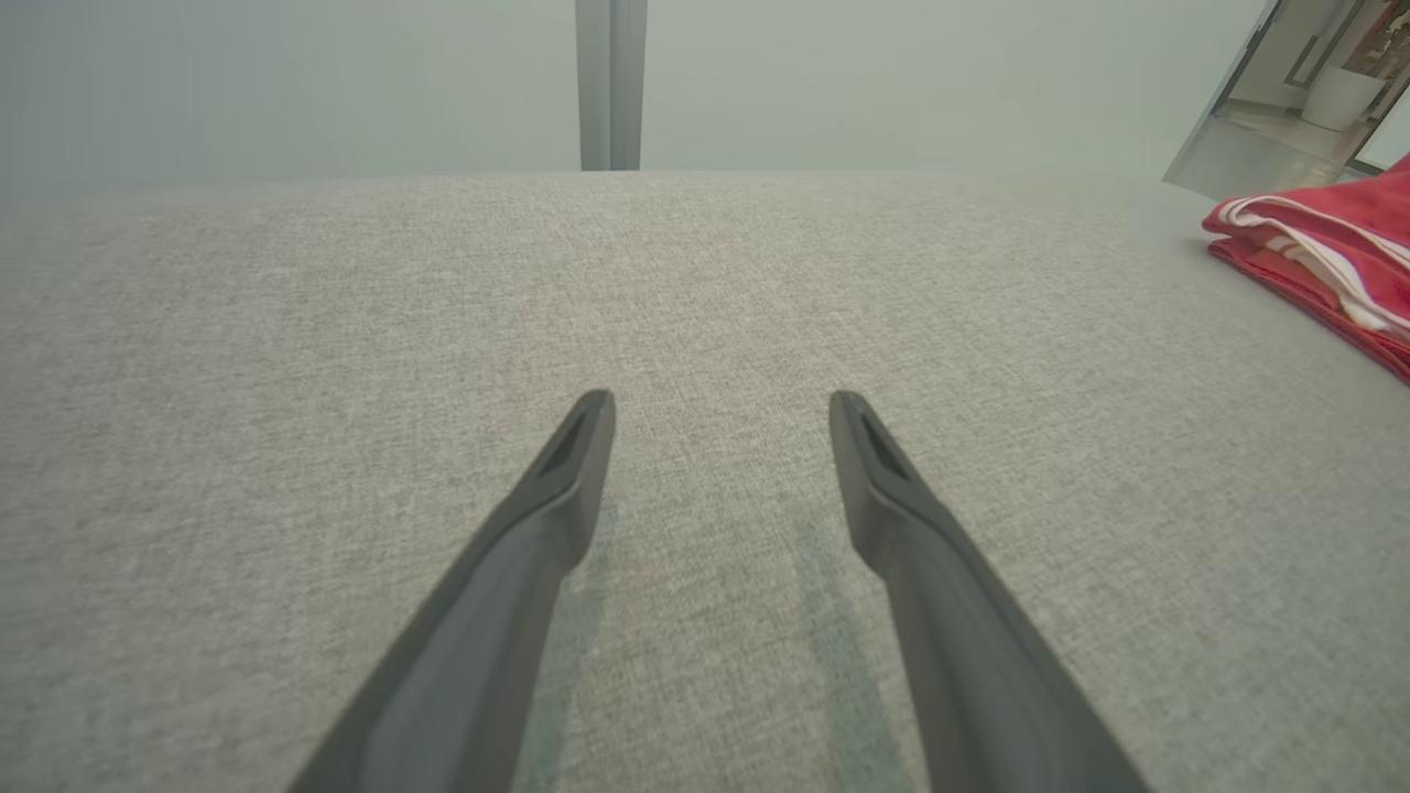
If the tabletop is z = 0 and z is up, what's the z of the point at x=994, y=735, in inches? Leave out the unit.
1.9
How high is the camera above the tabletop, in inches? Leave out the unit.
4.1
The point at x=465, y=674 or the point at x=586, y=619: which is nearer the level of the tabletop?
point at x=586, y=619
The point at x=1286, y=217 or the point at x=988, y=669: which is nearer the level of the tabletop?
point at x=1286, y=217
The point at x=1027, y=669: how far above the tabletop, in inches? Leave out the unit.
1.9
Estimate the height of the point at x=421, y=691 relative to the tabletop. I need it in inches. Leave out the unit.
1.5
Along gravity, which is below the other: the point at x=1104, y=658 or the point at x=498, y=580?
point at x=1104, y=658
